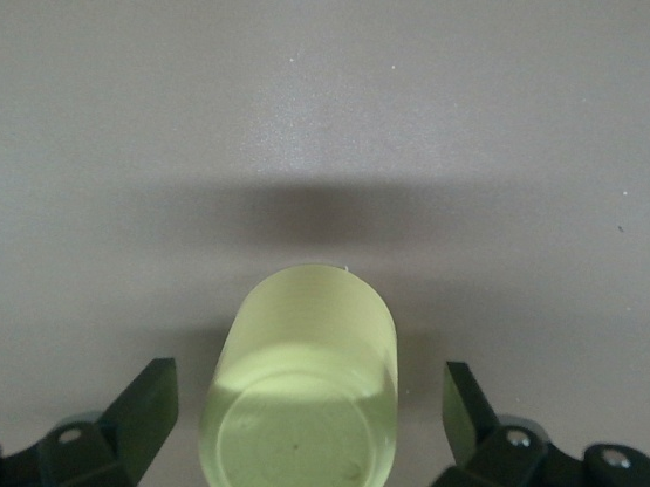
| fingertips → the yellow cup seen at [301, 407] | 4.1 centimeters. |
